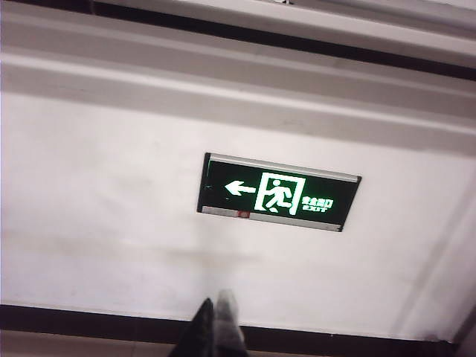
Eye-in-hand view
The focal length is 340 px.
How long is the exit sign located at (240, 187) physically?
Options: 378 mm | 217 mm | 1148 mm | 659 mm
378 mm
